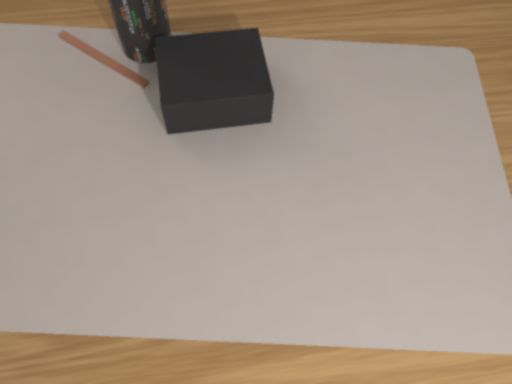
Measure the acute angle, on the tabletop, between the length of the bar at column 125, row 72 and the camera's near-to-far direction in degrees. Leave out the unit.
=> 59
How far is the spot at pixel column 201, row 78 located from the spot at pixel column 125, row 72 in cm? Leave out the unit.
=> 10.1
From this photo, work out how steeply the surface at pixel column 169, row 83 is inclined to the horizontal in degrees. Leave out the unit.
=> 0
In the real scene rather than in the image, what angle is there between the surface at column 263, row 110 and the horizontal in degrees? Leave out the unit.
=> 90
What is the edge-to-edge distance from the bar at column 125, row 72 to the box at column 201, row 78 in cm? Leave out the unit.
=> 1.3
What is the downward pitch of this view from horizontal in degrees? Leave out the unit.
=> 62
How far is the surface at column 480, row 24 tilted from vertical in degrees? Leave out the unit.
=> 90
